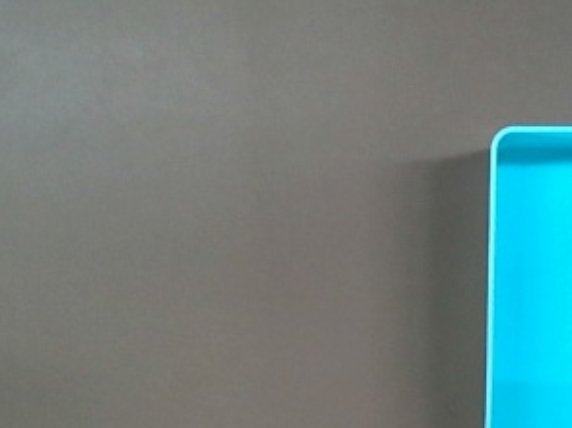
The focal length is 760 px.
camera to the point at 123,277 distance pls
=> 0.637 m.
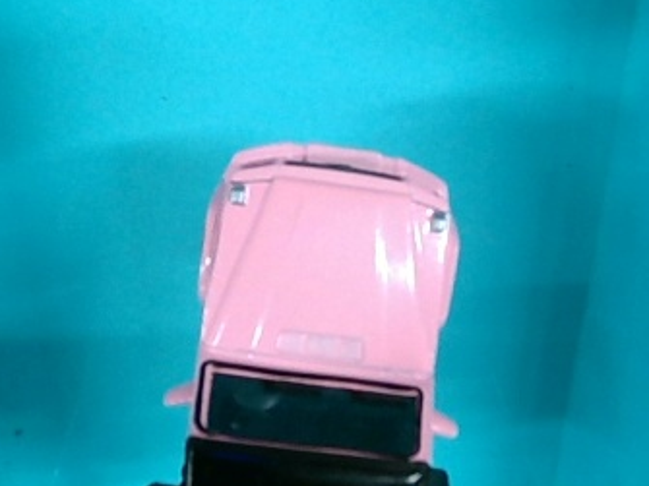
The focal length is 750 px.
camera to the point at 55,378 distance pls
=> 0.263 m.
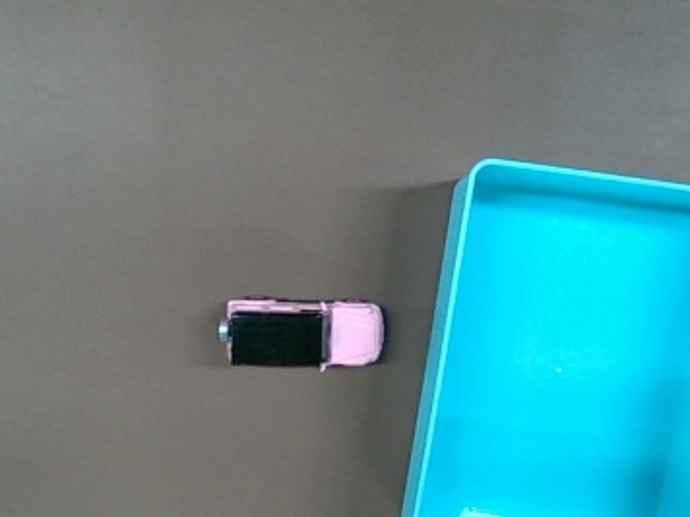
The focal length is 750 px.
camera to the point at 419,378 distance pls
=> 0.614 m.
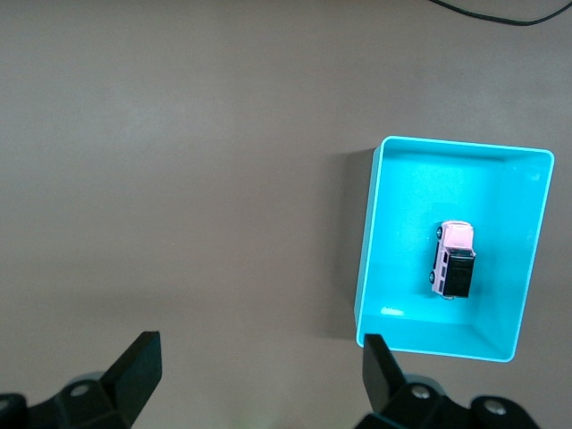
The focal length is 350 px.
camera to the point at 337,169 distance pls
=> 0.571 m.
